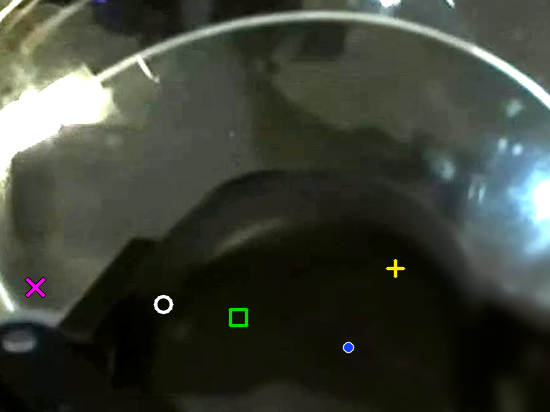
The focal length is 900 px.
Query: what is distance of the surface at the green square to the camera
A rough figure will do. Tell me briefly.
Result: Around 143 millimeters.
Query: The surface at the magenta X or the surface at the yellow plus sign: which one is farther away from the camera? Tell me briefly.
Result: The surface at the magenta X lies farther out.
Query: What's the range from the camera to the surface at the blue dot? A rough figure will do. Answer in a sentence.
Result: The camera is 149 millimeters from the surface at the blue dot.
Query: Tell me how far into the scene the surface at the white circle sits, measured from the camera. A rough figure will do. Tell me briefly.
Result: I'd say 140 millimeters.
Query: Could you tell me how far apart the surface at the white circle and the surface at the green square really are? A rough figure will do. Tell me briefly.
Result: ~12 millimeters
